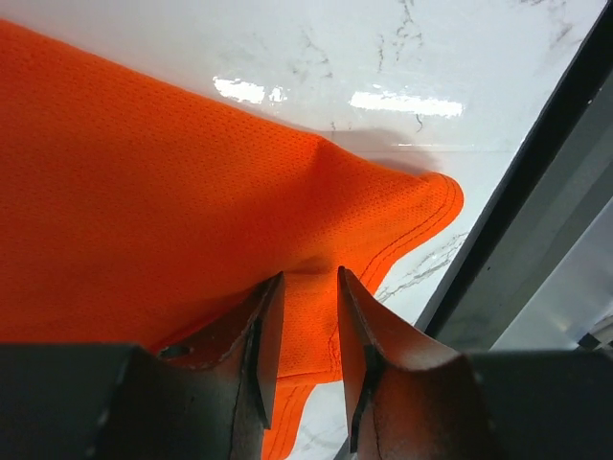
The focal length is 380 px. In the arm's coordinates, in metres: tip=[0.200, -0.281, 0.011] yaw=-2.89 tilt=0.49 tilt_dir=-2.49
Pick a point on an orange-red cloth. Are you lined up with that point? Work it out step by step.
Orange-red cloth: at (154, 200)
Going straight down, the gripper lands at: (307, 278)
Gap right in the image ≈ -0.045 m
Gap up in the image ≈ 0.053 m
Image right, in the arm's axes = (cos(yaw), sin(yaw)) = (cos(-2.89), sin(-2.89)) = (-0.969, -0.249)
Image up, in the arm's axes = (-sin(yaw), cos(yaw)) = (0.249, -0.969)
Move = gap right × image right + gap up × image up = -0.045 × (-0.969, -0.249) + 0.053 × (0.249, -0.969) = (0.057, -0.040) m
Goal = tip + move = (0.200, -0.281) + (0.057, -0.040) = (0.257, -0.321) m
Length of the move = √(0.057² + (-0.040)²) = 0.070 m
Lined up (within 0.02 m)? 0.070 ≥ 0.02, so no
